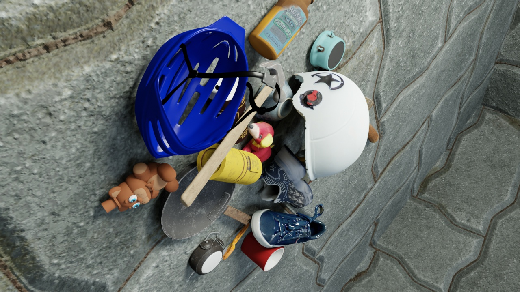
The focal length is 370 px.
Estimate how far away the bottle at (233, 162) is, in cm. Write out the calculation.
Edges: (197, 157), (261, 174)
Actual span: about 13.5 cm
Span in the image = sqrt((261 - 197)^2 + (174 - 157)^2) = 66 px
Depth = focal length * actual span / span in the image = 370 * 13.5 / 66 = 75.7 cm
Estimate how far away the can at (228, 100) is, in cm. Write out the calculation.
Edges: (214, 86), (247, 134)
Actual span: about 11.1 cm
Span in the image = sqrt((247 - 214)^2 + (134 - 86)^2) = 58 px
Depth = focal length * actual span / span in the image = 370 * 11.1 / 58 = 70.8 cm
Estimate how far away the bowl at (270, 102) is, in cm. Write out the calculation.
Edges: (263, 84), (263, 120)
Actual span: about 8.2 cm
Span in the image = 120 - 84 = 36 px
Depth = focal length * actual span / span in the image = 370 * 8.2 / 36 = 84.3 cm
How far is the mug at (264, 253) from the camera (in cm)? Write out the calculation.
Edges: (241, 243), (279, 261)
Actual span: about 12.5 cm
Span in the image = sqrt((279 - 241)^2 + (261 - 243)^2) = 42 px
Depth = focal length * actual span / span in the image = 370 * 12.5 / 42 = 110.1 cm
